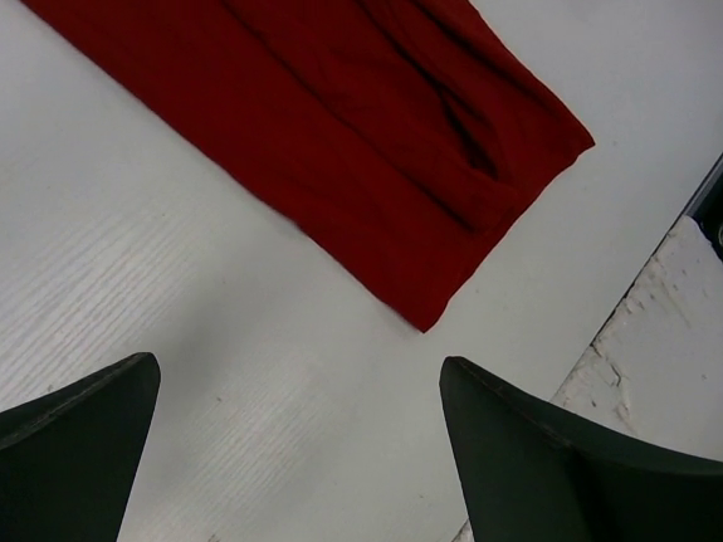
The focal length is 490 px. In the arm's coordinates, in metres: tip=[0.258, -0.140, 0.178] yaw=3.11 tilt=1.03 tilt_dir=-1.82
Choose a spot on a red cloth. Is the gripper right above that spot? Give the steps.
Red cloth: at (385, 122)
Where the gripper would land: (218, 364)
Error right in the image: about 0.101 m
Error up in the image: about 0.159 m
Image right, in the arm's axes = (cos(yaw), sin(yaw)) = (cos(3.11), sin(3.11)) = (-1.000, 0.032)
Image up, in the arm's axes = (-sin(yaw), cos(yaw)) = (-0.032, -1.000)
Move = error right * image right + error up * image up = 0.101 * (-1.000, 0.032) + 0.159 * (-0.032, -1.000) = (-0.106, -0.156) m
New position = tip + move = (0.258, -0.140) + (-0.106, -0.156) = (0.152, -0.296) m
Length of the move = sqrt((-0.106)^2 + (-0.156)^2) = 0.189 m
Lined up (within 0.02 m)? 0.189 >= 0.02, so no
